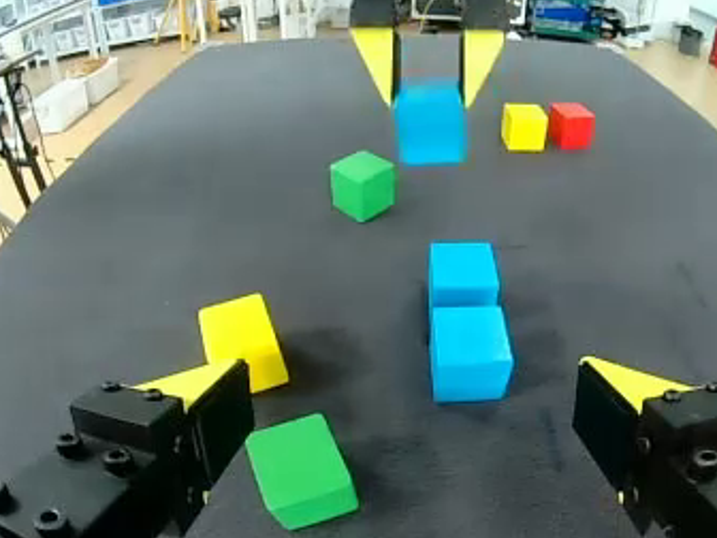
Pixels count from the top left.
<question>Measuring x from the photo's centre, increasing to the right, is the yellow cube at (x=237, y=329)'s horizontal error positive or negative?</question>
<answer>negative</answer>
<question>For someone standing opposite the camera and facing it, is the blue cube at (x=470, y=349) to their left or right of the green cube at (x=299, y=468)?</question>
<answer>left</answer>
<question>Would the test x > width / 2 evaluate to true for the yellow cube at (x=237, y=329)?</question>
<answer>no</answer>
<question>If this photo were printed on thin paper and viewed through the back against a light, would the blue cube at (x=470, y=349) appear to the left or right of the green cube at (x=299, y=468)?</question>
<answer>left</answer>
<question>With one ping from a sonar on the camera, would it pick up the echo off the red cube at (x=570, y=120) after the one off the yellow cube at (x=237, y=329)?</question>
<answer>yes</answer>
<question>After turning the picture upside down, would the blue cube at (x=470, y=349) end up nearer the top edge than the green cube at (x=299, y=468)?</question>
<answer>no</answer>
